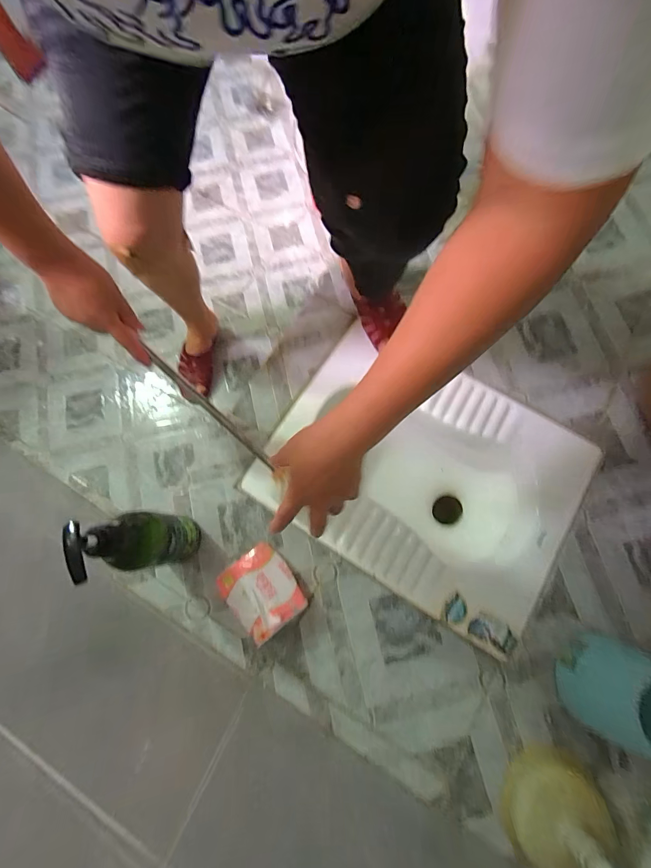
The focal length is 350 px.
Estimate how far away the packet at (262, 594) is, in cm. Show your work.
Edges: (237, 559), (287, 625)
Real size ~ 12.9 cm
Size in the image = sqrt((287 - 237)**2 + (625 - 559)**2) = 83 px
Distance from the camera = focal length * real size / size in the image = 350 * 12.9 / 83 = 54.4 cm
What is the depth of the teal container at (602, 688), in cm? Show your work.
Edges: (583, 635), (650, 759)
Real size ~ 19.0 cm
Size in the image = sqrt((650 - 583)**2 + (759 - 635)**2) = 141 px
Distance from the camera = focal length * real size / size in the image = 350 * 19.0 / 141 = 47.2 cm
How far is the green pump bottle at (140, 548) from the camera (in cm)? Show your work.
Edges: (63, 555), (199, 526)
Real size ~ 18.7 cm
Size in the image = sqrt((199 - 63)**2 + (555 - 526)**2) = 139 px
Distance from the camera = focal length * real size / size in the image = 350 * 18.7 / 139 = 47.1 cm
